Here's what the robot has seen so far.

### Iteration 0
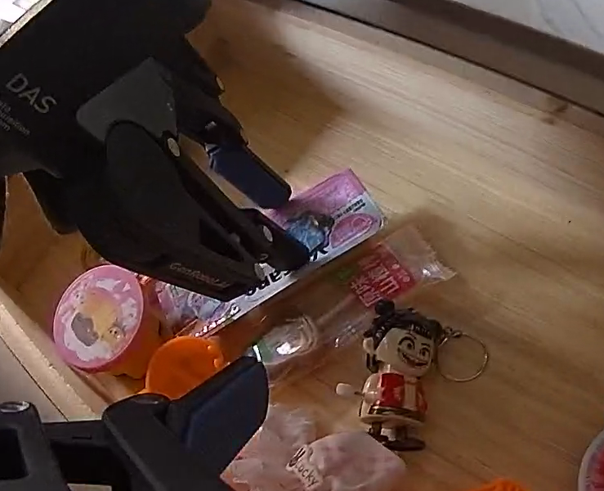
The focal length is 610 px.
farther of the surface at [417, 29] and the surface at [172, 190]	the surface at [172, 190]
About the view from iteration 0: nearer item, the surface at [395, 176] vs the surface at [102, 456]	the surface at [102, 456]
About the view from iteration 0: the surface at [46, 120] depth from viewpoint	165 mm

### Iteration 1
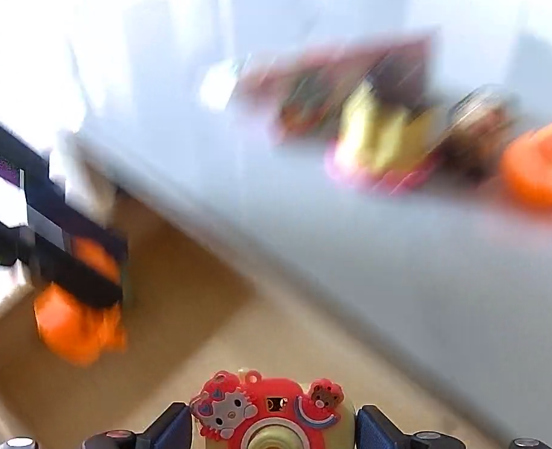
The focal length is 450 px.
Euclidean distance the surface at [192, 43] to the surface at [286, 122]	137 mm
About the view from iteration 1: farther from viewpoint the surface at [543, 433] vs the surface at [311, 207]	the surface at [311, 207]

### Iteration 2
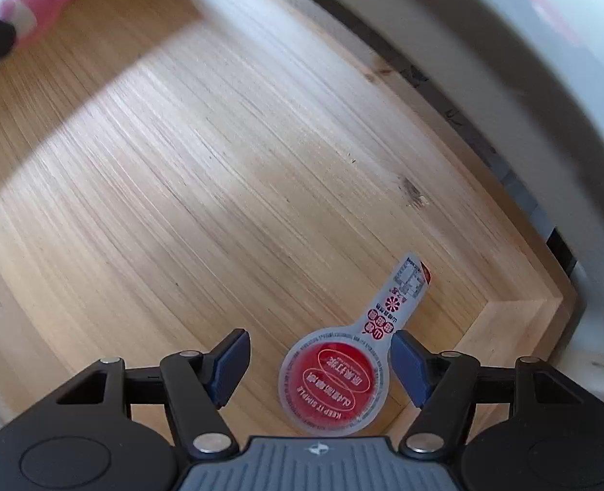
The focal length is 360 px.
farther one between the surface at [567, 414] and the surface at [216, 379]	the surface at [216, 379]
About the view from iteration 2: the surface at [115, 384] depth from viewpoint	75 mm

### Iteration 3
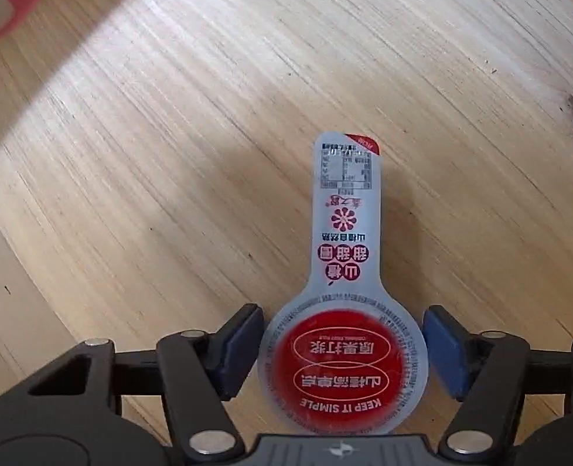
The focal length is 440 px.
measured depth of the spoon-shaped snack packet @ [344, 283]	125 mm
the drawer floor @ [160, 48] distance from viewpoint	193 mm
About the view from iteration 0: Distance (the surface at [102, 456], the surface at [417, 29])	134 mm

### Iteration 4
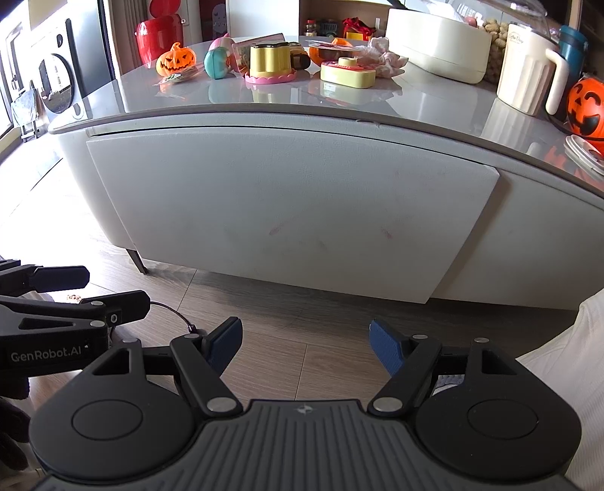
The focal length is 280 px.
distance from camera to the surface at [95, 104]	267 mm
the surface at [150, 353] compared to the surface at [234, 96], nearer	the surface at [150, 353]
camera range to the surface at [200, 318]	558 mm
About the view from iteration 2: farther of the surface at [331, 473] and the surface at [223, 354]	the surface at [223, 354]
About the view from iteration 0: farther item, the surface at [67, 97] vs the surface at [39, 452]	the surface at [67, 97]
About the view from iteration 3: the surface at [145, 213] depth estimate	193 mm
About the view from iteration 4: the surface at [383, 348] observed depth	109 mm
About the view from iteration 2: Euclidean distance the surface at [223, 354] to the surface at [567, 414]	94 mm
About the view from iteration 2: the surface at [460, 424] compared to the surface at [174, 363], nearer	the surface at [460, 424]
